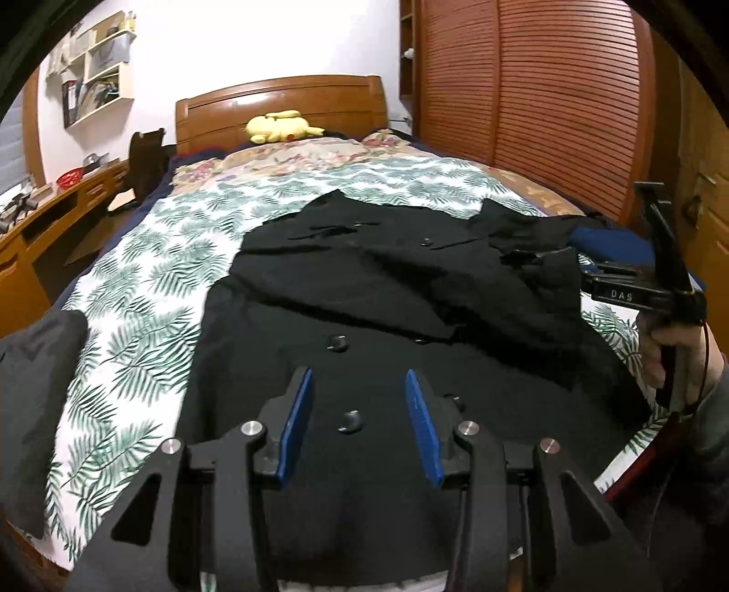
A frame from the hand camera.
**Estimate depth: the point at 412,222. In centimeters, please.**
52.6 cm

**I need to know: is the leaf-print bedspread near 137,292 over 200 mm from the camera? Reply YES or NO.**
YES

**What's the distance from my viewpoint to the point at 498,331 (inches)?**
9.6 in

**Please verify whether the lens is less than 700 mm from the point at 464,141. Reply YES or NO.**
NO

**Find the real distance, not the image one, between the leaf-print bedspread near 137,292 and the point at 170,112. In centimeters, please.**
179.4 cm

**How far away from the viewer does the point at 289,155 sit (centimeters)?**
129.4 cm

